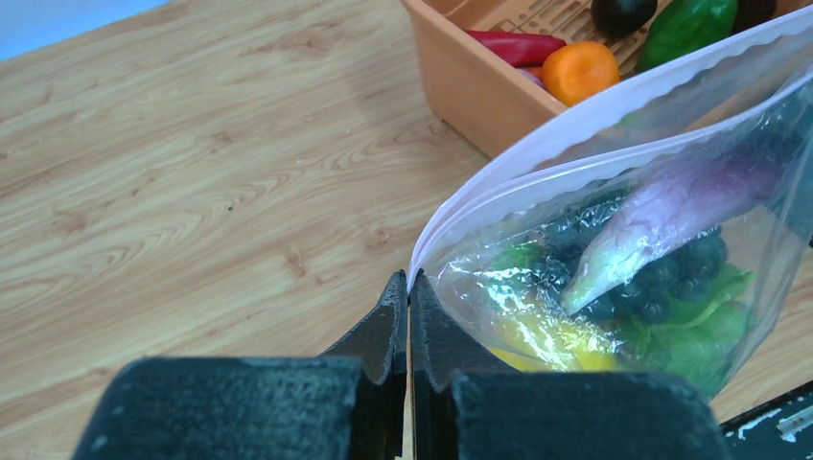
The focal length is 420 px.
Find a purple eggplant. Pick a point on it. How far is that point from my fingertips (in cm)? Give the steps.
Where the fingertips would meet: pixel (410, 282), depth ≈ 14.9 cm
Purple eggplant: pixel (692, 194), depth ≈ 17.8 cm
Ahead = object depth - fingertip depth = 17.8 - 14.9 = 2.9 cm
Right of the fingertips ≈ 12.2 cm
Down from the fingertips ≈ -3.5 cm
Distance = √(ahead² + right² + down²) = √(2.9² + 12.2² + (-3.5)²) = 13.0 cm
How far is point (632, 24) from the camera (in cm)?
43.3
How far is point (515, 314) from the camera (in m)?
0.179
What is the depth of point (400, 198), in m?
0.436
